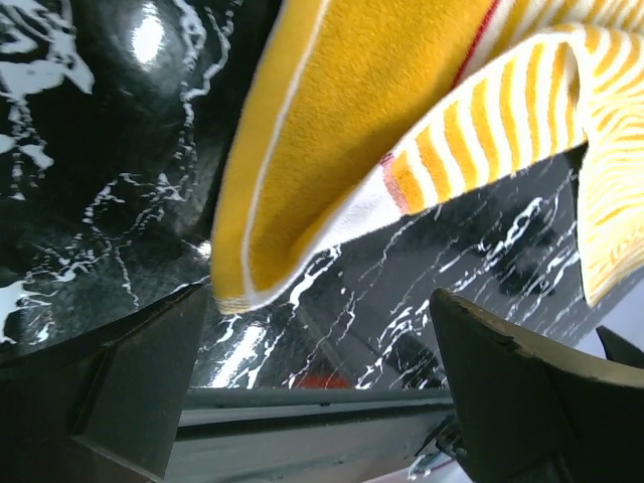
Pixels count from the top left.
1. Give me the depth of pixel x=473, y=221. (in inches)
around 10.1 inches
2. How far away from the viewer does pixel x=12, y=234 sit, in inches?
around 4.7 inches
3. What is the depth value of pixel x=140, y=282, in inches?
around 6.0 inches
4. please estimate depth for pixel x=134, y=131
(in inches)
around 4.7 inches
